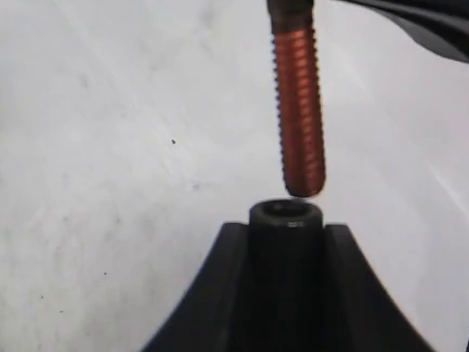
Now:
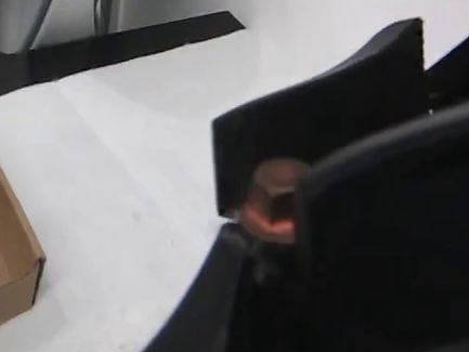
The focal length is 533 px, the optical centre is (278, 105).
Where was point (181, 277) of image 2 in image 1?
[128, 150]
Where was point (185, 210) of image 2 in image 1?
[137, 83]
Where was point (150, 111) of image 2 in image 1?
out of view
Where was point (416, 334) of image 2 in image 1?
on the gripper
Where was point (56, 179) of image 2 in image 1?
out of view
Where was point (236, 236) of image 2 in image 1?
on the gripper
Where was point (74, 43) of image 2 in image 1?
out of view
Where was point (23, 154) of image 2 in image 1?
out of view
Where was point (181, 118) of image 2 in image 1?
out of view
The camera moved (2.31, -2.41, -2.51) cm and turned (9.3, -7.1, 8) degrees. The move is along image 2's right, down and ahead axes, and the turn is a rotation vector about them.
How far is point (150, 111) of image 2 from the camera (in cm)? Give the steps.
In image 1: out of view, so can't triangulate
Estimated depth ≈ 50.7 cm
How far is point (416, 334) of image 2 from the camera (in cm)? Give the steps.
In image 1: it moves with the camera, so can't triangulate
Estimated depth ≈ 8.0 cm
